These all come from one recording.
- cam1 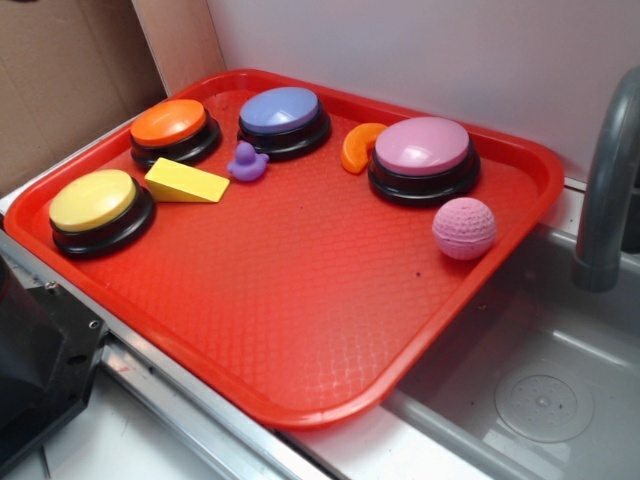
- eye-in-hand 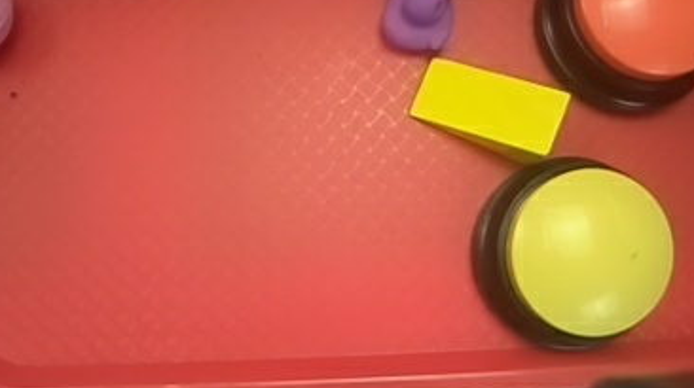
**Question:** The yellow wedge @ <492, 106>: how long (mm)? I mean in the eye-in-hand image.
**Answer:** 66 mm

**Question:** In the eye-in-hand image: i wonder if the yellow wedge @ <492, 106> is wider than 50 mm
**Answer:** No

